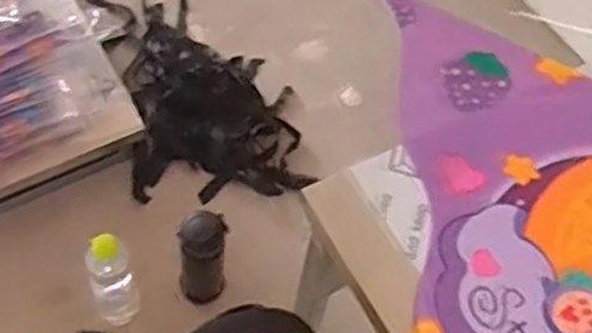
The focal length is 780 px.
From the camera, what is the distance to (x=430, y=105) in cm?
85.7

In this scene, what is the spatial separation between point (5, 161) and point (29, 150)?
0.04 metres

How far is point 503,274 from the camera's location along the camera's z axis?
767 millimetres

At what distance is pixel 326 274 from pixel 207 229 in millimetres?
164

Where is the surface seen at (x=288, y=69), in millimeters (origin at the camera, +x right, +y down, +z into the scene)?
(-14, -179, 1427)

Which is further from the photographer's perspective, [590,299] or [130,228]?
[130,228]

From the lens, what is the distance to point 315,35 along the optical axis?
142.3 cm

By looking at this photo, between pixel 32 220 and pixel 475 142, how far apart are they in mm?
709

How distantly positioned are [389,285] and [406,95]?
22.6 cm

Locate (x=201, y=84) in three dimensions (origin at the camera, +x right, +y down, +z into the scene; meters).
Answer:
(-0.163, -0.142, 1.321)

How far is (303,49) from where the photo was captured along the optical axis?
4.676ft

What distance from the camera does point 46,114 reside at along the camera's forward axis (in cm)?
112.3

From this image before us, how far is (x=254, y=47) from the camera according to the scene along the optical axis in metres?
1.44

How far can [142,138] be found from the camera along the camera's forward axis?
3.983 feet

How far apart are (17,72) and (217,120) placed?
0.33 m

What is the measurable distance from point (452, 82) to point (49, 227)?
66.8 cm

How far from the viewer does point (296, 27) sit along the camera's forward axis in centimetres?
143.2

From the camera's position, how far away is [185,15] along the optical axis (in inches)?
56.14

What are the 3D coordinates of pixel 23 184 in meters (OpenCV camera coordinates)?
(-0.417, 0.028, 1.161)
